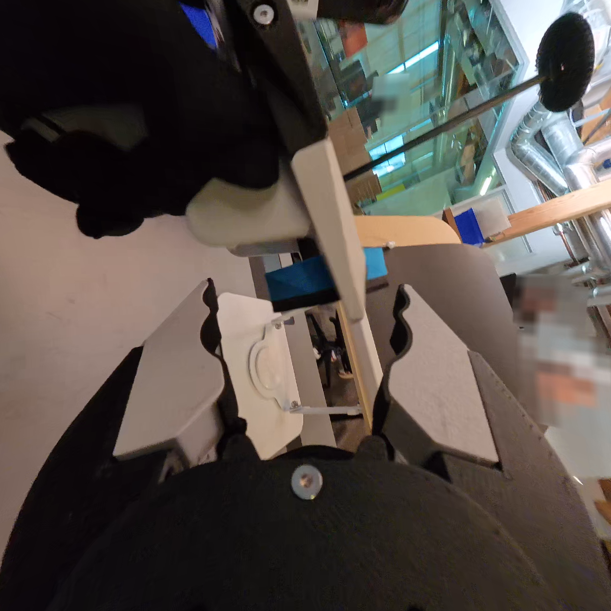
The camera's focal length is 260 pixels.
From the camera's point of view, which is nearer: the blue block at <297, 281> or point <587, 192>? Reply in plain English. Going with the blue block at <297, 281>.
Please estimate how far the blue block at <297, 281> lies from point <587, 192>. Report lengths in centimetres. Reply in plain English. Around 305.2 cm, point to point.
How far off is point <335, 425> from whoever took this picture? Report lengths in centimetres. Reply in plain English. Roughly 222.3 cm from the viewpoint.
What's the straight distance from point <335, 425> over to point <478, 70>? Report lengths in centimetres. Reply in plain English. The distance is about 534.6 cm.
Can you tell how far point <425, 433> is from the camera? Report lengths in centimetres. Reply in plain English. The depth is 6.2 cm.
